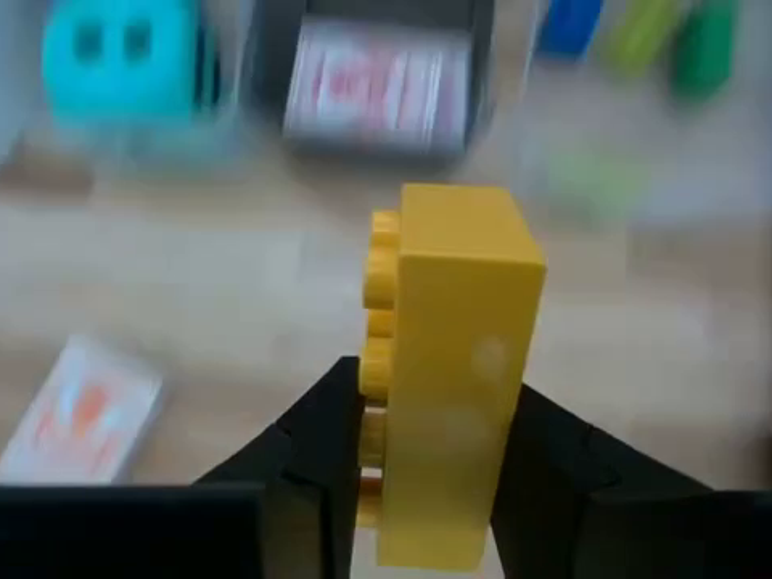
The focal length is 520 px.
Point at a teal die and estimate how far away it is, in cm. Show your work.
Pixel: (119, 42)
Edge pixels: (42, 61), (195, 61)
Apparent size = 195 - 42 = 153 px
True size ≈ 8.3 cm
Depth = focal length · true size / apparent size = 520 · 8.3 / 153 = 28.2 cm
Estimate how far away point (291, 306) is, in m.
0.341
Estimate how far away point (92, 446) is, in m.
0.311
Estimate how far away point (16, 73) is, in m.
0.345
